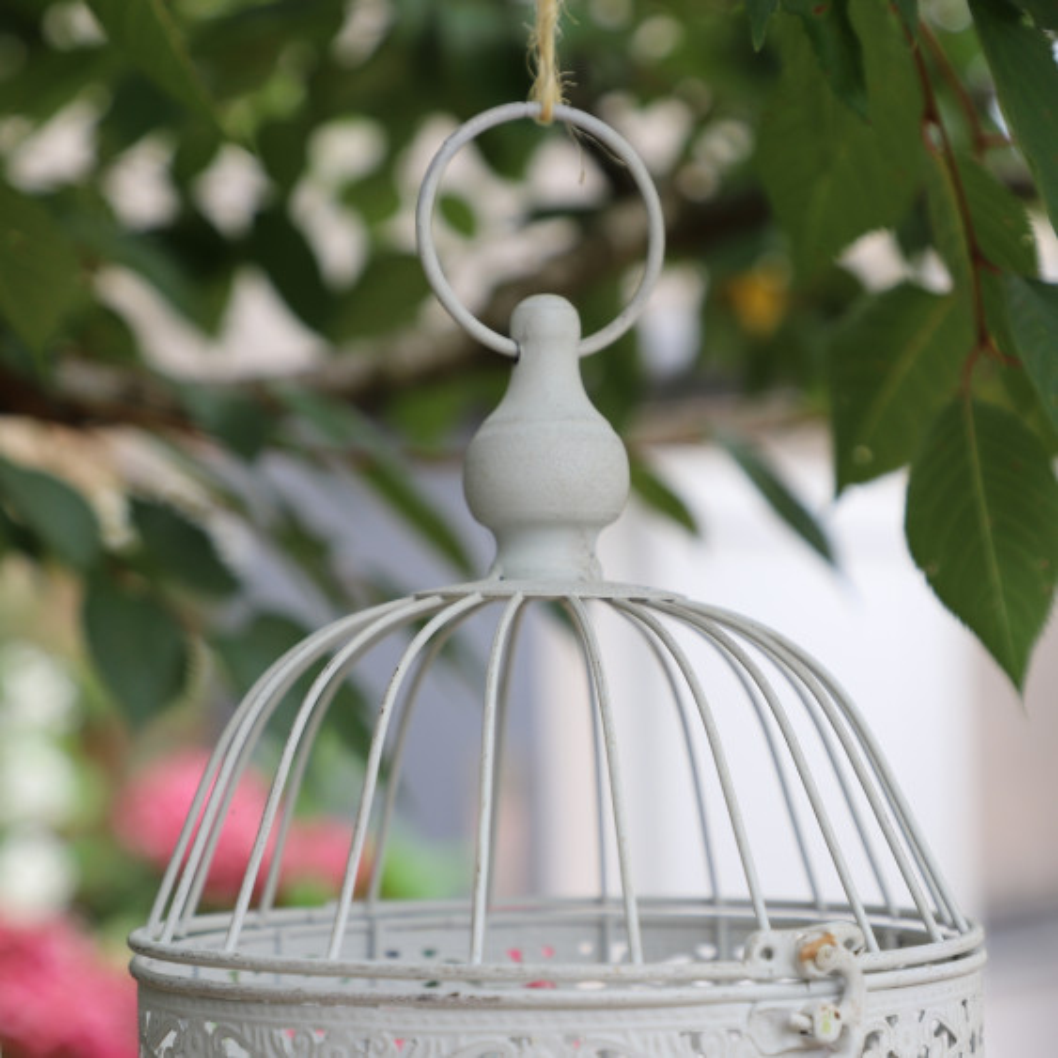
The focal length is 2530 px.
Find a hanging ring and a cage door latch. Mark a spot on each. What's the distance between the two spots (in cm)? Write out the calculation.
Hanging ring: pixel (606, 141), depth ≈ 54.5 cm
Cage door latch: pixel (809, 966), depth ≈ 46.1 cm
Difference across the image ≈ 16.7 cm
Depth difference = 54.5 − 46.1 = 8.4 cm
Total distance = √(difference across the image² + depth difference²) = √(16.7² + 8.4²) = 18.7 cm
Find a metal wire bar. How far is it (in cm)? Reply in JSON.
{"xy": [489, 778], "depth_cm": 48.2}
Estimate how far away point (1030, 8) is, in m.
0.506
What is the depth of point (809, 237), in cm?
64.7
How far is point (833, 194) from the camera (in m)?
0.633
